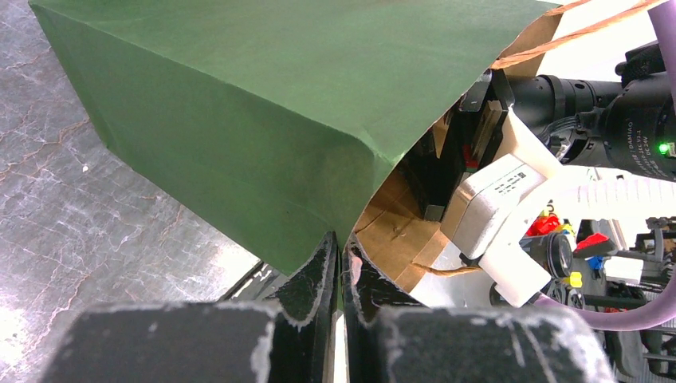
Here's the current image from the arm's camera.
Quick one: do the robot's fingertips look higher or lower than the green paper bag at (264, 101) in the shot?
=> The robot's fingertips are lower in the shot.
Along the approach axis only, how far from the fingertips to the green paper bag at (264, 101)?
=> Roughly 2.7 cm ahead of the tips.
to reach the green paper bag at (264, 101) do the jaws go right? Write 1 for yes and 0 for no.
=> 0
